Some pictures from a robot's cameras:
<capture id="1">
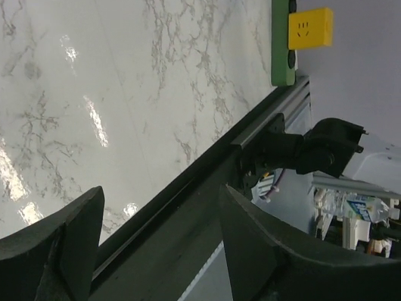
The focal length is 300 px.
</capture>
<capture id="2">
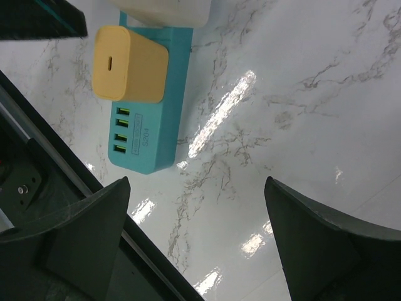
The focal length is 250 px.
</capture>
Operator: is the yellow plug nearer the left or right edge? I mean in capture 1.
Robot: right
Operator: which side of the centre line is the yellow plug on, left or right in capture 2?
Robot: left
